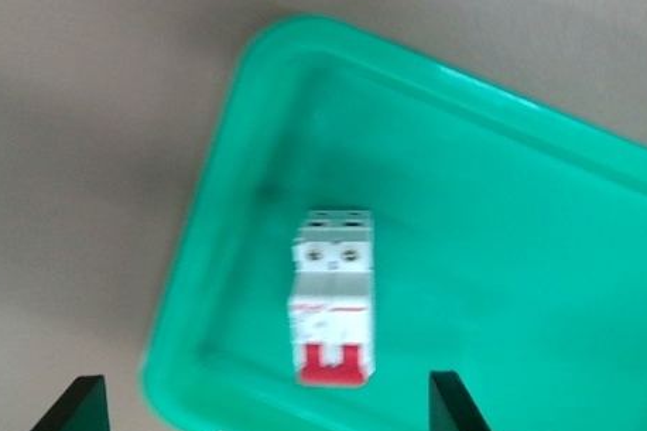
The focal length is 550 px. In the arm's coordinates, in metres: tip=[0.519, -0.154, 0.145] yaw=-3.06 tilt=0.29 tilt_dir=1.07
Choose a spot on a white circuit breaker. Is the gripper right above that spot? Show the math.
White circuit breaker: at (331, 304)
Where the gripper would land: (317, 221)
Error right in the image: about 0.010 m
Error up in the image: about -0.024 m
Image right, in the arm's axes = (cos(yaw), sin(yaw)) = (cos(-3.06), sin(-3.06)) = (-0.997, -0.082)
Image up, in the arm's axes = (-sin(yaw), cos(yaw)) = (0.082, -0.997)
Move = error right * image right + error up * image up = 0.010 * (-0.997, -0.082) + (-0.024) * (0.082, -0.997) = (-0.012, 0.023) m
Goal = tip + move = (0.519, -0.154) + (-0.012, 0.023) = (0.507, -0.131) m
Length of the move = sqrt((-0.012)^2 + 0.023^2) = 0.026 m
Lined up (within 0.02 m)? 0.026 >= 0.02, so no
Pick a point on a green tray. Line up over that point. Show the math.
Green tray: at (565, 266)
Where the gripper would land: (317, 221)
Error right in the image: about 0.131 m
Error up in the image: about -0.033 m
Image right, in the arm's axes = (cos(yaw), sin(yaw)) = (cos(-3.06), sin(-3.06)) = (-0.997, -0.082)
Image up, in the arm's axes = (-sin(yaw), cos(yaw)) = (0.082, -0.997)
Move = error right * image right + error up * image up = 0.131 * (-0.997, -0.082) + (-0.033) * (0.082, -0.997) = (-0.133, 0.022) m
Goal = tip + move = (0.519, -0.154) + (-0.133, 0.022) = (0.386, -0.132) m
Length of the move = sqrt((-0.133)^2 + 0.022^2) = 0.135 m
Lined up before moving (within 0.02 m)? 0.135 >= 0.02, so no
